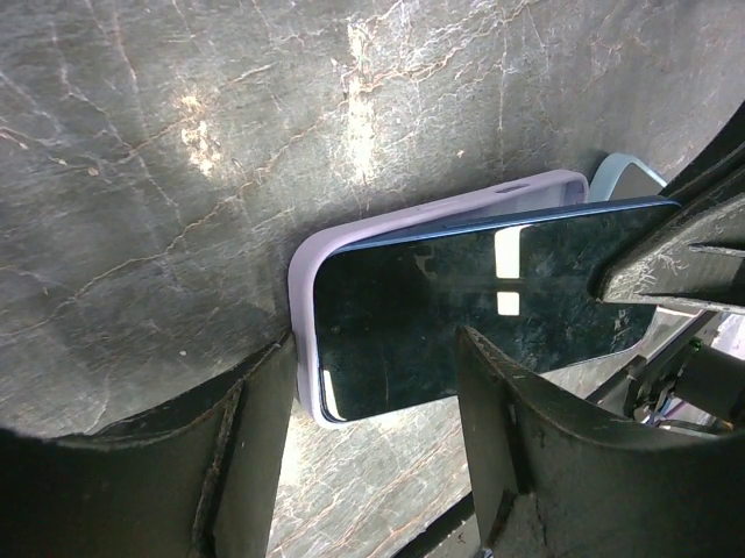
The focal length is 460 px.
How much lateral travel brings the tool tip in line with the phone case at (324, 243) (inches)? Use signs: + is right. -0.6
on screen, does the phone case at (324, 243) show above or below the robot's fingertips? above
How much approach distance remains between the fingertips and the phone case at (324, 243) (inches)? 0.6
